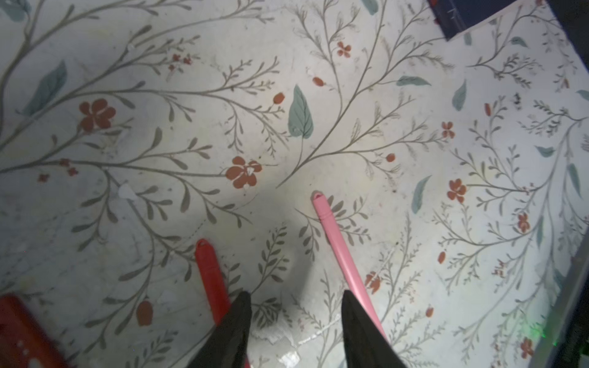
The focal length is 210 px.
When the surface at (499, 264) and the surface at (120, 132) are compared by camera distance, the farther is the surface at (499, 264).
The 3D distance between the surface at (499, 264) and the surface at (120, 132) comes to 27 centimeters.
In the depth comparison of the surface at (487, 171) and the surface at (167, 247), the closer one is the surface at (167, 247).
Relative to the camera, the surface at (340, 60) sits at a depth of 14 centimeters.
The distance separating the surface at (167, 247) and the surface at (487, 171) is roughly 24 centimeters.
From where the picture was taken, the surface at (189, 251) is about 11 centimeters away.
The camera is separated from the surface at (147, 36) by 11 centimeters.
